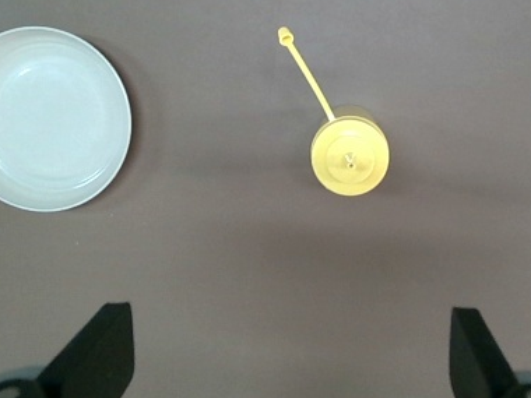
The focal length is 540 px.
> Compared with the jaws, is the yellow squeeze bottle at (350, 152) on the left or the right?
Right
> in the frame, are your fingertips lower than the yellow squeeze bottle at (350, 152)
Yes
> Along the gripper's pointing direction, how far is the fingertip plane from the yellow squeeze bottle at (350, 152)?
Roughly 257mm
